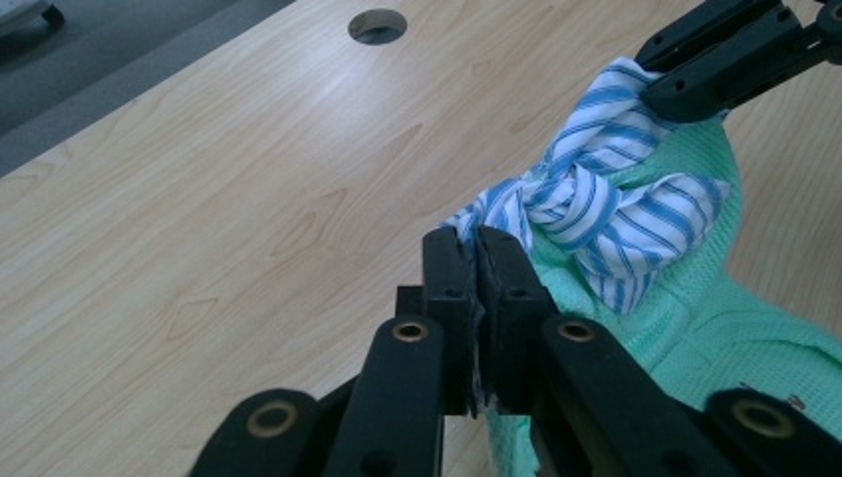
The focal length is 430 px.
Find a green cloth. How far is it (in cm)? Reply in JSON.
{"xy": [711, 340], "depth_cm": 20.4}
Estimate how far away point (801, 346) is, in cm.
20.2
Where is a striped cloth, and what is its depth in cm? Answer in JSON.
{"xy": [626, 229], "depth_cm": 11.7}
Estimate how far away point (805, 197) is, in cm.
25.8
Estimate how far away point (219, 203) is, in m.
0.271
